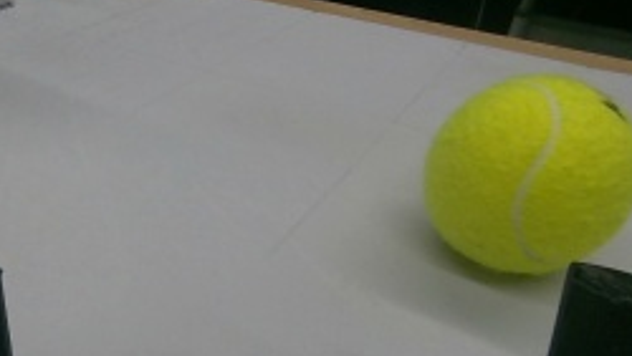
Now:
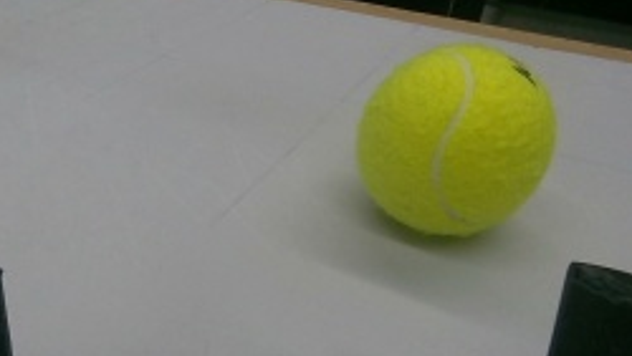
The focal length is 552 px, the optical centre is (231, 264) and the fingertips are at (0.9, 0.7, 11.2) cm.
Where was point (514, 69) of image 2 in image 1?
[603, 104]
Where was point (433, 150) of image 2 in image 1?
[515, 188]
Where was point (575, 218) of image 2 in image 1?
out of view
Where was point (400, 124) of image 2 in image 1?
[478, 159]
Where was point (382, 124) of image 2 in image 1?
[458, 158]
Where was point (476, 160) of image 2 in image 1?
[562, 200]
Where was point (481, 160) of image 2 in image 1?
[568, 200]
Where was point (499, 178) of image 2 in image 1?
[585, 219]
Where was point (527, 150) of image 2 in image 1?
[616, 190]
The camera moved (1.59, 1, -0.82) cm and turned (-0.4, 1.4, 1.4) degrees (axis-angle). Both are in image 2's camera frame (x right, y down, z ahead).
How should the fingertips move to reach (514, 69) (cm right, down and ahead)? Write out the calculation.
In image 1: (603, 104)
Lens distortion: small
With the camera's turn undone = (603, 104) rotated by (0.4, -1.4, -1.4) degrees = (580, 94)
Disparity in x = 580 - 514 = 66 px
Pixels from centre = 580 - 231 = 349 px
Depth = (focal length × move right - pixels from centre × move ahead) / disparity = (552 × 1.59 - 349 × (-0.82)) / 66 = (877.68 - (-286.18)) / 66 = 1163.86 / 66 = 17.6 cm
Right of the camera = (x - centre x) × depth / focal length = (514 - 231) × 17.6 / 552 = 9.0 cm
Down from the camera = (y - centre y) × depth / focal length = (69 - 264) × 17.6 / 552 = -6.2 cm
Offset = (right, down, depth) - fingertips = (9.0, -6.2, 17.6) - (0.9, 0.7, 11.2) = (8.1, -6.9, 6.4) cm
Between the fingers? no
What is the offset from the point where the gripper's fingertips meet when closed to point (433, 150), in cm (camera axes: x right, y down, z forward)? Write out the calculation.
In image 1: (515, 188)
Lens distortion: small
With the camera's turn undone = (515, 188) rotated by (0.4, -1.4, -1.4) degrees = (496, 178)
Disparity in x = 496 - 433 = 63 px
Pixels from centre = 496 - 231 = 265 px
Depth = (focal length × move right - pixels from centre × move ahead) / disparity = (552 × 1.59 - 265 × (-0.82)) / 63 = (877.68 - (-217.3)) / 63 = 1094.98 / 63 = 17.4 cm
Right of the camera = (x - centre x) × depth / focal length = (433 - 231) × 17.4 / 552 = 6.4 cm
Down from the camera = (y - centre y) × depth / focal length = (150 - 264) × 17.4 / 552 = -3.6 cm
Offset = (right, down, depth) - fingertips = (6.4, -3.6, 17.4) - (0.9, 0.7, 11.2) = (5.5, -4.3, 6.2) cm
Between the fingers? no
